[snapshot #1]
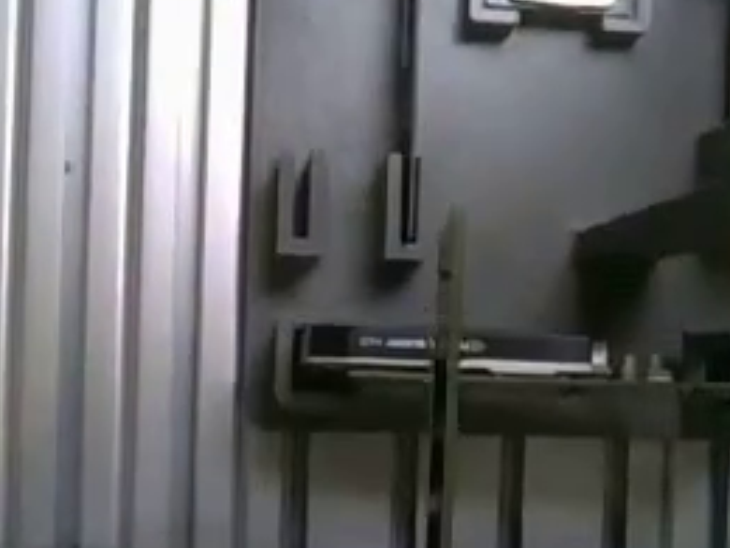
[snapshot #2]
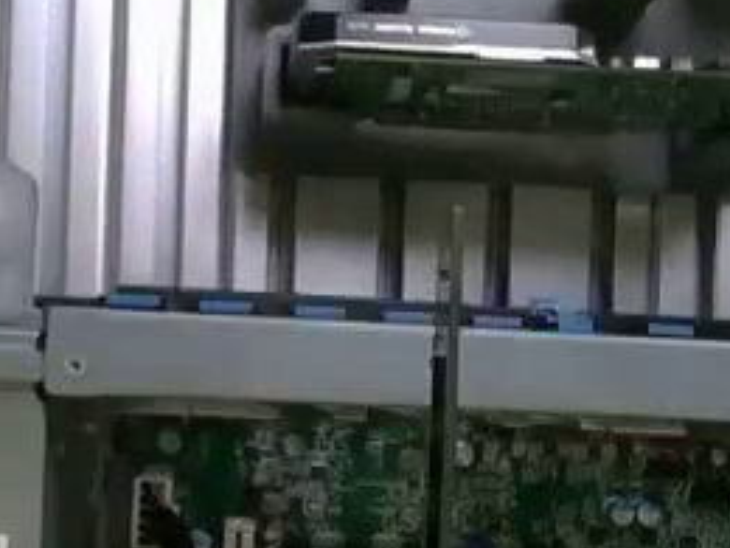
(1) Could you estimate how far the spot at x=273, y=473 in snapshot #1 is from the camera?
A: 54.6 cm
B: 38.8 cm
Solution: B
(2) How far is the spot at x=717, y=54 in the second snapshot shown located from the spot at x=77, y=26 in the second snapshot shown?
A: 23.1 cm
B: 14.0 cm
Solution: A
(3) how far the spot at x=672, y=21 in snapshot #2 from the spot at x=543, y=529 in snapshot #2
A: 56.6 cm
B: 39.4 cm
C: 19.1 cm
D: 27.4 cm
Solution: C
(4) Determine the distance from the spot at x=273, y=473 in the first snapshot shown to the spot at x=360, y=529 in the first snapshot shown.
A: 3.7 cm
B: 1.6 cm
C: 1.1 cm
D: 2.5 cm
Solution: A
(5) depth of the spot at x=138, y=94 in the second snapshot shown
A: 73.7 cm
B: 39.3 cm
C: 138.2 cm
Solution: B
